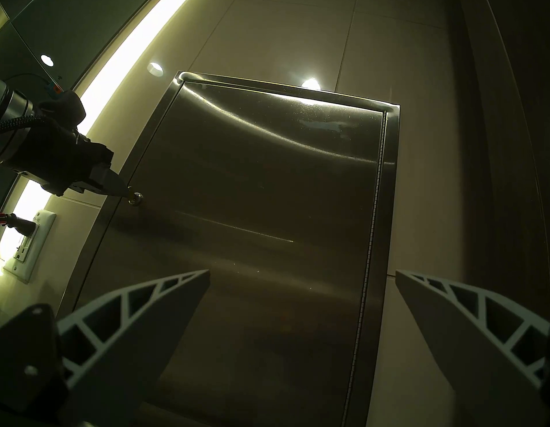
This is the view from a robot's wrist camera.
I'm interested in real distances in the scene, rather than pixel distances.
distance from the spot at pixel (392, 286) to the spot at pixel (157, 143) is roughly 0.432 m
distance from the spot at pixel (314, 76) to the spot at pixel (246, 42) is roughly 0.181 m
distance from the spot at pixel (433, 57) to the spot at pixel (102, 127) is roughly 0.679 m
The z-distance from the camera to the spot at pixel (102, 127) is 0.511 m.
